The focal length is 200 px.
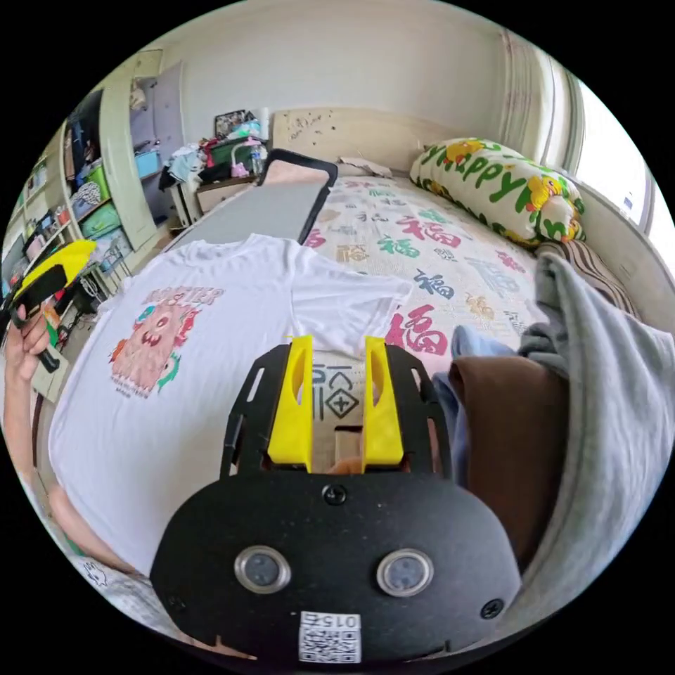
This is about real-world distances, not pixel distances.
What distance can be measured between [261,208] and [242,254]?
1.687 ft

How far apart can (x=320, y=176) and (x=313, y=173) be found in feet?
0.233

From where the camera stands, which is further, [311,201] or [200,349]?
[311,201]

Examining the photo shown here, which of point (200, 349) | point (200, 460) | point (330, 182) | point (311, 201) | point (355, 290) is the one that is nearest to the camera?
point (200, 460)

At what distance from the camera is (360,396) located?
299 mm

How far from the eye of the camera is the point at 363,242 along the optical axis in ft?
1.921

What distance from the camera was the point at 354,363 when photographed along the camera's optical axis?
33.3 cm

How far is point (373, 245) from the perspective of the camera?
1.876ft

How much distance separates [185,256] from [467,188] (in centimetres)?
159.6

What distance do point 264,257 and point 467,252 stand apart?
712 mm

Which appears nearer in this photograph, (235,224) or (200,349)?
(200,349)

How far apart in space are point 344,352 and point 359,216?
698 millimetres

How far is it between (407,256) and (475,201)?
99.8 centimetres

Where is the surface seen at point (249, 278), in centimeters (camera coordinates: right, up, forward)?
(-21.4, 15.3, 44.0)

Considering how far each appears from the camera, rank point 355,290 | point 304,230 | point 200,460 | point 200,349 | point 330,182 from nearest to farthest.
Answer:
point 200,460
point 200,349
point 355,290
point 304,230
point 330,182

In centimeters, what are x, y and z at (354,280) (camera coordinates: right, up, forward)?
(4.1, 14.6, 46.1)

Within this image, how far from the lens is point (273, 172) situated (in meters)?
1.248

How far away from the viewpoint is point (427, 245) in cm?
60.4

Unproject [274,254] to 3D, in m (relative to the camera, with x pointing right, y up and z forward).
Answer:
(-0.176, 0.244, 0.505)

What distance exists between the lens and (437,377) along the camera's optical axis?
7.96 inches

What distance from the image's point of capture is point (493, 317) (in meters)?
0.413

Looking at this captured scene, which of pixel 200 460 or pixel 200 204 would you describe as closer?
pixel 200 460

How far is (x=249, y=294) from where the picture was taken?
1.339 ft
